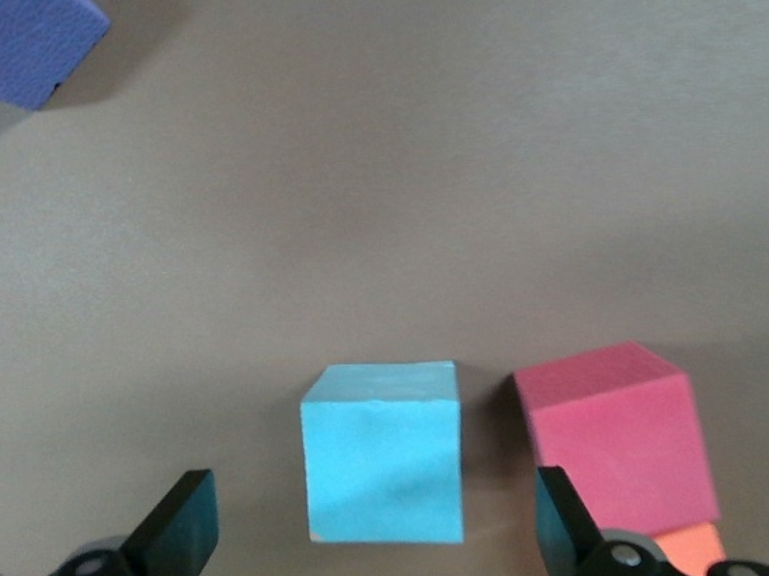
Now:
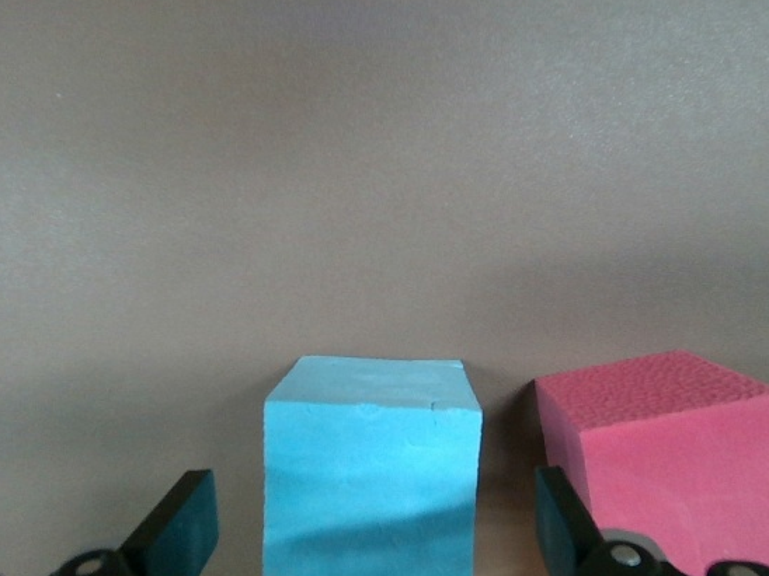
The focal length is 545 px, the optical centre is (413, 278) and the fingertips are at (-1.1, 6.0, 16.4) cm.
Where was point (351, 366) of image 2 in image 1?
[366, 371]
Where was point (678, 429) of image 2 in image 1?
[607, 404]
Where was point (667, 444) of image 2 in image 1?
[599, 416]
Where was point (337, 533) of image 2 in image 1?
[359, 496]
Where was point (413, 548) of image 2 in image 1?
[415, 504]
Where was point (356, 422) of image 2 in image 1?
[367, 414]
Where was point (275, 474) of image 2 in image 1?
[312, 456]
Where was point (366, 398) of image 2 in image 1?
[375, 396]
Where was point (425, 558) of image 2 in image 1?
[425, 511]
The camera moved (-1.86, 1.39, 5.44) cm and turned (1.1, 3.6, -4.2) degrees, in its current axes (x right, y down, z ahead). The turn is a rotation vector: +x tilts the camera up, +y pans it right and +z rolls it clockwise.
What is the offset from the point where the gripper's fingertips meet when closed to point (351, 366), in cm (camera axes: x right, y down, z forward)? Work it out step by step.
In image 1: (366, 371)
Lens distortion: small
With the camera's turn undone = (366, 371) rotated by (-1.1, -3.6, 4.2) degrees = (324, 378)
Parallax in x = 324 - 351 = -27 px
Pixels from centre = 324 - 413 = -89 px
Depth = (focal length * move right - pixels from centre * move ahead) / parallax = (545 * (-1.86) - (-89) * 5.44) / (-27) = (-1013.7 - (-484.16)) / (-27) = -529.54 / (-27) = 19.6 cm
Right of the camera = (x - centre x) * depth / focal length = (351 - 413) * 19.6 / 545 = -2.2 cm
Down from the camera = (y - centre y) * depth / focal length = (366 - 278) * 19.6 / 545 = 3.2 cm
From the fingertips = (right, down, depth) - fingertips = (-2.2, 3.2, 19.6) - (-1.1, 6.0, 16.4) = (-1.1, -2.8, 3.2) cm
Between the fingers? no
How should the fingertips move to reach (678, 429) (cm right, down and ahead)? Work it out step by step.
In image 1: (607, 404)
Lens distortion: small
With the camera's turn undone = (607, 404) rotated by (-1.1, -3.6, 4.2) degrees = (560, 425)
Parallax in x = 560 - 678 = -118 px
Pixels from centre = 560 - 413 = 147 px
Depth = (focal length * move right - pixels from centre * move ahead) / parallax = (545 * (-1.86) - 147 * 5.44) / (-118) = (-1013.7 - 799.68) / (-118) = -1813.38 / (-118) = 15.4 cm
Right of the camera = (x - centre x) * depth / focal length = (678 - 413) * 15.4 / 545 = 7.5 cm
Down from the camera = (y - centre y) * depth / focal length = (429 - 278) * 15.4 / 545 = 4.3 cm
From the fingertips = (right, down, depth) - fingertips = (7.5, 4.3, 15.4) - (-1.1, 6.0, 16.4) = (8.6, -1.7, -1.0) cm
Between the fingers? no
